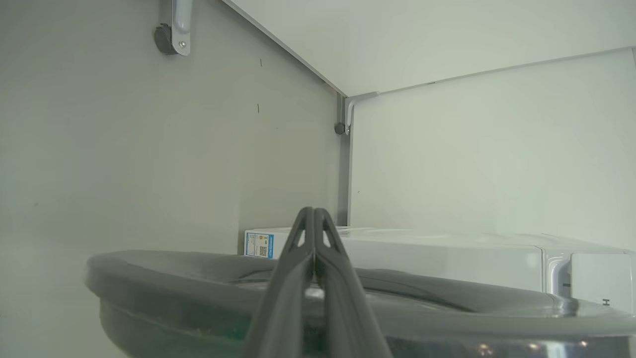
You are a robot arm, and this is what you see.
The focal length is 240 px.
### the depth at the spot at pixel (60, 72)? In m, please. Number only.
0.342

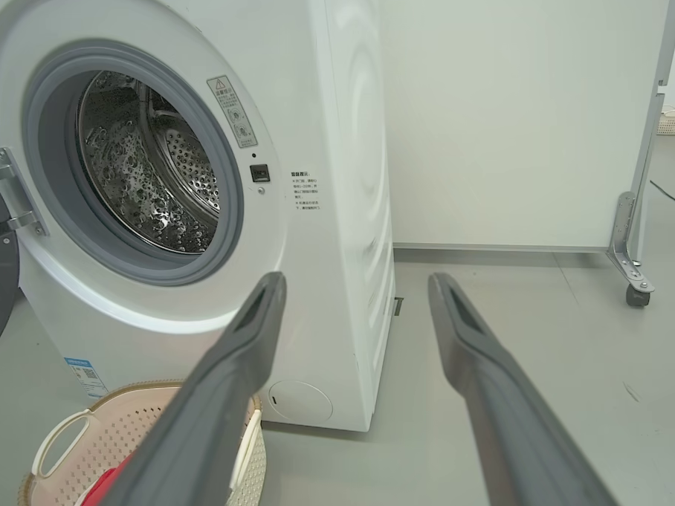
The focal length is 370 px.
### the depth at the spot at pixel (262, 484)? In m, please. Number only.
0.498

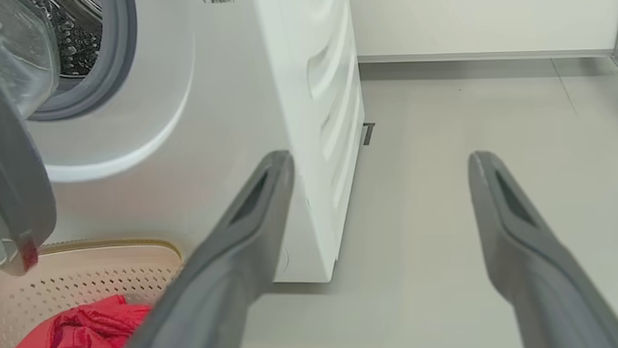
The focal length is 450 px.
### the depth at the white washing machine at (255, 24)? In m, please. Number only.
0.395

